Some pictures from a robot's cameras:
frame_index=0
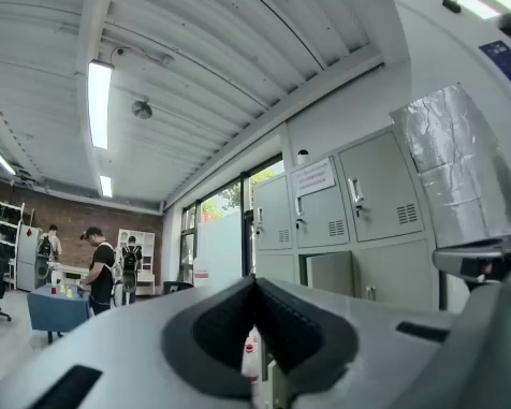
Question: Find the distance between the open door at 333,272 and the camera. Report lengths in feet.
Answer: From where the picture was taken, the open door at 333,272 is about 1.7 feet away.

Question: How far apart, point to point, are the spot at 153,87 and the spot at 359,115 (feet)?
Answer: The distance separating the spot at 153,87 and the spot at 359,115 is roughly 6.2 feet.

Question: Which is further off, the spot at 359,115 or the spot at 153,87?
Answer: Of the spot at 359,115 and the spot at 153,87, the more remote from the camera is the spot at 153,87.

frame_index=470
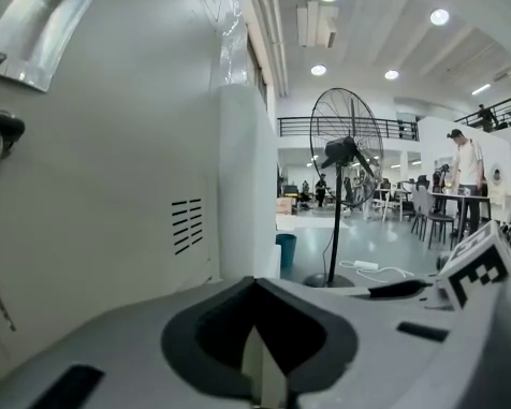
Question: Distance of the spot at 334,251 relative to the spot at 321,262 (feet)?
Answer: The spot at 334,251 lies at a distance from the spot at 321,262 of about 2.2 feet.

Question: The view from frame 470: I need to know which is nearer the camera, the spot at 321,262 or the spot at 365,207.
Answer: Looking at the spot at 321,262 and the spot at 365,207, what sits nearer the lens is the spot at 321,262.

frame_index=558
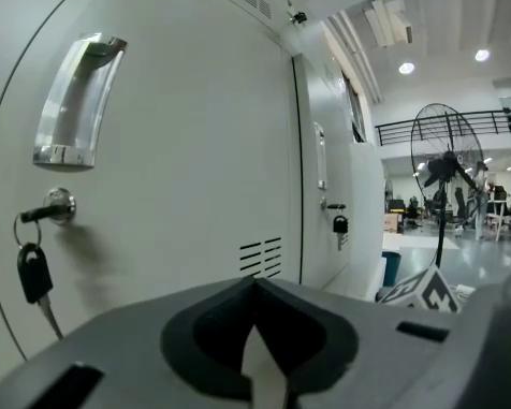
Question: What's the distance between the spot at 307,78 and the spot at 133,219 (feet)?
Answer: The distance of the spot at 307,78 from the spot at 133,219 is about 1.1 feet.

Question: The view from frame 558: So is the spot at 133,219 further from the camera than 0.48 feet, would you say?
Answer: No.

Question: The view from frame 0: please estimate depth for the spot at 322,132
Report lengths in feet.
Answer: The spot at 322,132 has a depth from the camera of 4.2 feet.

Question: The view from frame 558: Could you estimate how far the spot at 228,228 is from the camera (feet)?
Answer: The camera sees the spot at 228,228 at a depth of 0.5 feet.

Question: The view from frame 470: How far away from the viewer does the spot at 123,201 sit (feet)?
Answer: Seen from the camera, the spot at 123,201 lies at a depth of 0.3 feet.

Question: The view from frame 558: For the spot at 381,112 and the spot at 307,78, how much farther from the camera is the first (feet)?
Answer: The distance from the camera to the spot at 381,112 minus the distance to the spot at 307,78 comes out to 13.2 feet.

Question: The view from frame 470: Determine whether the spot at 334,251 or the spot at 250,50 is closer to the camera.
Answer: In the comparison between the spot at 334,251 and the spot at 250,50, the closer to the camera is the spot at 334,251.

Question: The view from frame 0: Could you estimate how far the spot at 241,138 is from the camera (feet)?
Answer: Measured from the camera, the spot at 241,138 is 6.4 feet away.

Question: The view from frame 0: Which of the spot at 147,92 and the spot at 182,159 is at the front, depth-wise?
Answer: Between the spot at 182,159 and the spot at 147,92, the nearer to the camera turns out to be the spot at 147,92.

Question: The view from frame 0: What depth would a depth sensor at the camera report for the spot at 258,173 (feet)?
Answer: Relative to the camera, the spot at 258,173 sits at a depth of 7.8 feet.

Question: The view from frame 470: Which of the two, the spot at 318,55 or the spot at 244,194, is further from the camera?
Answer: Comparing the spot at 318,55 with the spot at 244,194, the object at greater depth is the spot at 318,55.

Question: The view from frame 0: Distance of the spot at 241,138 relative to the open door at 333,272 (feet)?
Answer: The distance of the open door at 333,272 from the spot at 241,138 is about 6.1 feet.

